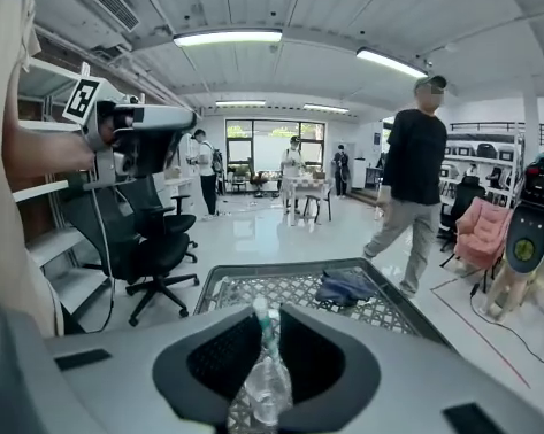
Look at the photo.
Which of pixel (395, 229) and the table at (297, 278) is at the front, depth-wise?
The table at (297, 278)

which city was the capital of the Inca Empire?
Cusco was the capital of the Inca Empire.

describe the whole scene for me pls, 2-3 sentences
A wide-angle view of a bright indoor workspace with a shiny pale floor, strip lights and windows at the far end. A dark gripper is in the foreground with a clear plastic bottle between its jaws, above a mesh-bottomed crate holding a dark cloth-like item. Several people are standing or walking around, with office chairs, shelves and a pink armchair along the sides.

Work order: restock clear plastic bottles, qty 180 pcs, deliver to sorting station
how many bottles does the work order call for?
180 pcs

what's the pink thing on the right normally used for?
Sitting on

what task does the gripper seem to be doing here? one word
Grasping

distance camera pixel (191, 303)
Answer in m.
About 1.34 metres

